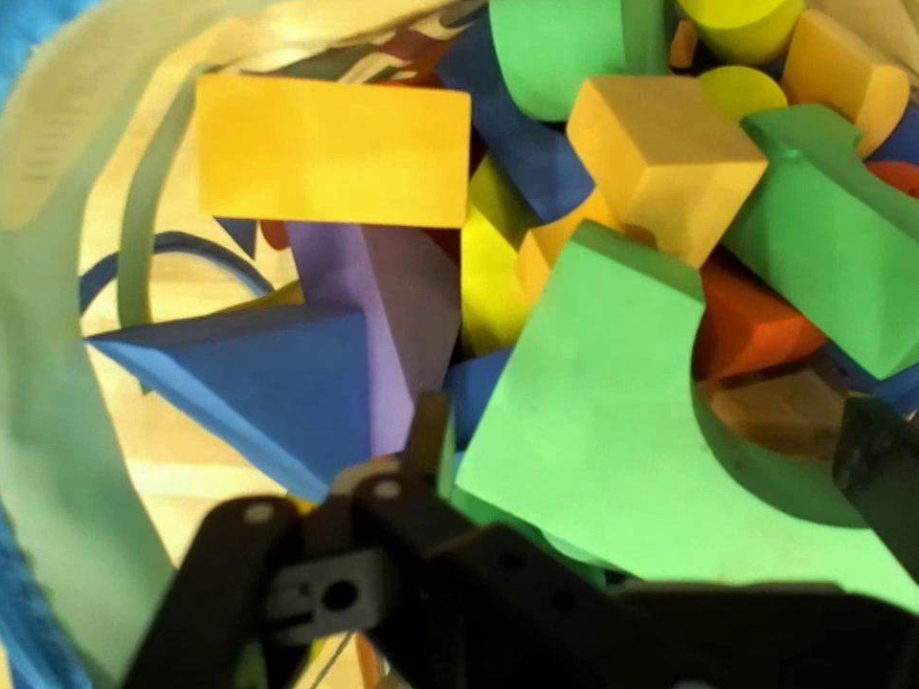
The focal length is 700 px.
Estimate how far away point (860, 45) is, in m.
0.222
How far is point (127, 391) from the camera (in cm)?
44.6
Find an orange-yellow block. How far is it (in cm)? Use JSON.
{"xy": [324, 151], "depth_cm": 19.4}
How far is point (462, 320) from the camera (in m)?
0.270
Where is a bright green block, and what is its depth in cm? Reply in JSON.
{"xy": [567, 41], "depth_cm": 20.7}
